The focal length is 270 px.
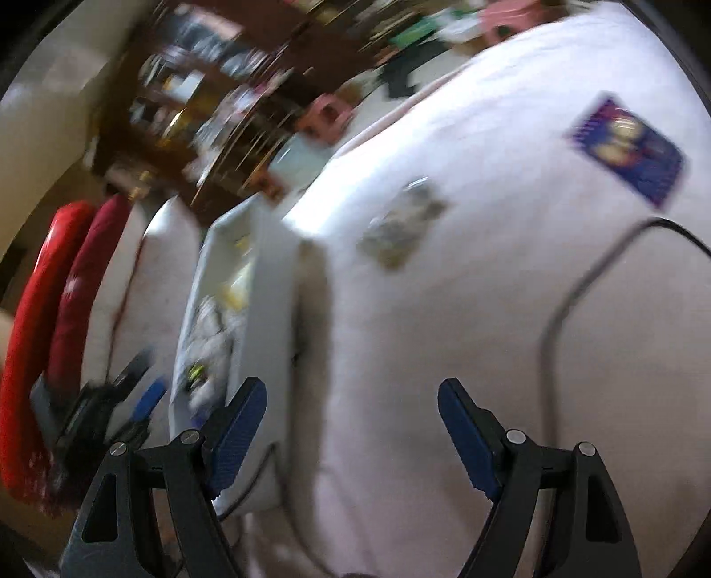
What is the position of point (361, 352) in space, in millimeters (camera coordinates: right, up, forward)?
(5, -53, 224)

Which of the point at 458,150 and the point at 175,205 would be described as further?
the point at 175,205

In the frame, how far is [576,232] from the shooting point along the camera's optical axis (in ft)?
0.417

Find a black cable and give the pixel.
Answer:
[579, 288]

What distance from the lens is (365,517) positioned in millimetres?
156

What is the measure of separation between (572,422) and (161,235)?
0.529 meters

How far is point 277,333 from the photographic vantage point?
0.233 meters

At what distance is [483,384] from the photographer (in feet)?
0.469

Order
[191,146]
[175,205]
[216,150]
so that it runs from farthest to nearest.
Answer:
[191,146] → [216,150] → [175,205]

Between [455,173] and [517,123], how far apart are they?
3.24 inches

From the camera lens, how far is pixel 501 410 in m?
0.129

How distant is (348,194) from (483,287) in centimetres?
22.2

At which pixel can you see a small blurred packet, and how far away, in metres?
(400, 231), 0.240 metres

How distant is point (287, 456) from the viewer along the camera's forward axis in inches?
8.65

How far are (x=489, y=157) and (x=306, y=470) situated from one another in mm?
327

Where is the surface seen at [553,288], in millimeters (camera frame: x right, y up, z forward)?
(116, 3, 131)

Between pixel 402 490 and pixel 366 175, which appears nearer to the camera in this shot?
pixel 402 490

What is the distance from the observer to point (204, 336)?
236 mm

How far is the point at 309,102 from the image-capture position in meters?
1.587
